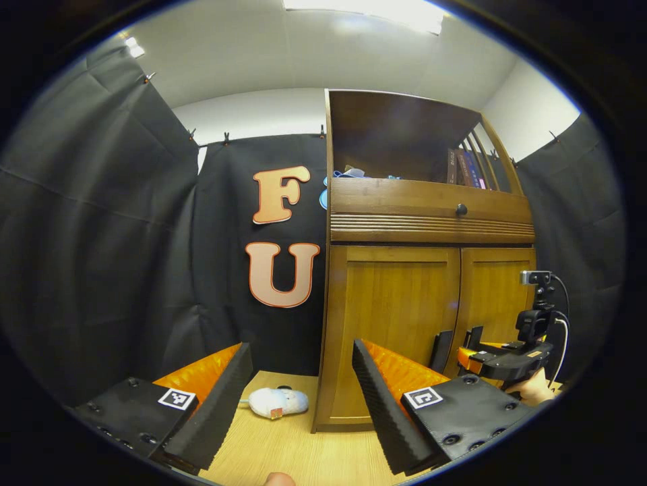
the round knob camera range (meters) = 0.376
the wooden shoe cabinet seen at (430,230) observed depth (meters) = 0.381
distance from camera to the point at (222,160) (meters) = 1.008
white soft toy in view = yes
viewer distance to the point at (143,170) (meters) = 0.570
